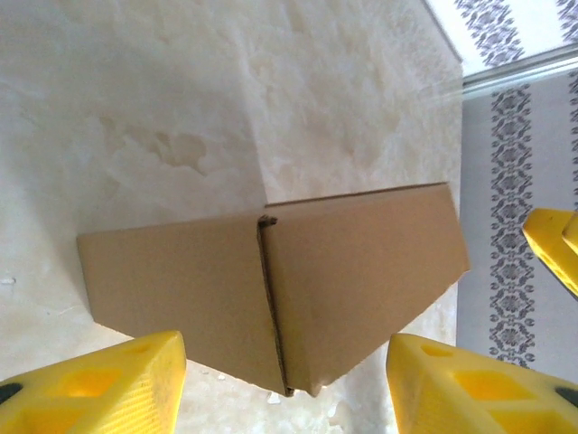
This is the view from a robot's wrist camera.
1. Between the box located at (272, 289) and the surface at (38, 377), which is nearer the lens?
It looks like the surface at (38, 377) is nearer.
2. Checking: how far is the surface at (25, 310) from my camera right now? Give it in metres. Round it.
The camera is 0.18 metres from the surface at (25, 310).
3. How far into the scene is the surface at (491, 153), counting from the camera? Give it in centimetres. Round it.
Looks like 75 centimetres.
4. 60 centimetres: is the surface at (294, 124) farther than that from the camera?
no
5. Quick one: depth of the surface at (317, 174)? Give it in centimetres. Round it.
It's roughly 36 centimetres from the lens.
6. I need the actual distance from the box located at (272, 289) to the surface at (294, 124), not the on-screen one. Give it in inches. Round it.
About 10 inches apart.
